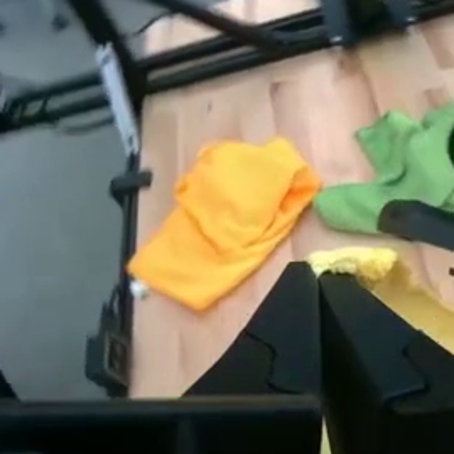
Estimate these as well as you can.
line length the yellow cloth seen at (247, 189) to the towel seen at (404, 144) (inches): 8
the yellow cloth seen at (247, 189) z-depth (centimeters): 66
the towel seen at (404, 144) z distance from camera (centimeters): 64
